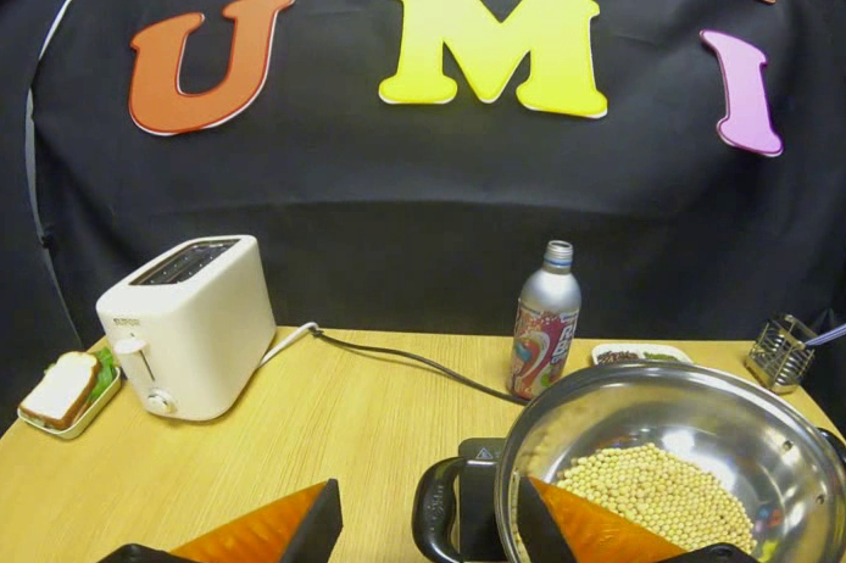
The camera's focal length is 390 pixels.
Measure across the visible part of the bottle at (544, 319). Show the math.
Actual span ≈ 6.1 cm
Edge pixels: (516, 313), (575, 326)
Span in the image = √((575 − 516)² + (326 − 313)²) = 60 px
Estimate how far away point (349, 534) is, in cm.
26.0
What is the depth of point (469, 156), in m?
0.54
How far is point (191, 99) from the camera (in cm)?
43.9
